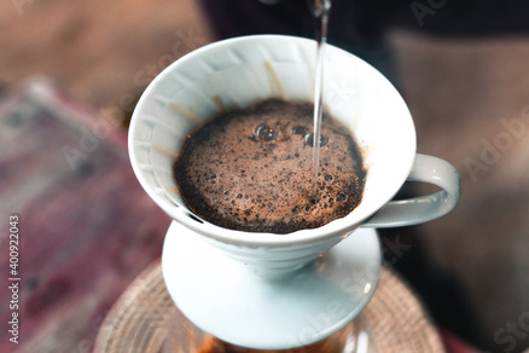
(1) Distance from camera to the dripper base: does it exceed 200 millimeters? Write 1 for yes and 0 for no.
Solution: 1
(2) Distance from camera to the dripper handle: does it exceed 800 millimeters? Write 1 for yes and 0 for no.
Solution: 0
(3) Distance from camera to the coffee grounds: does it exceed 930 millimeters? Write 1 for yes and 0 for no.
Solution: 0
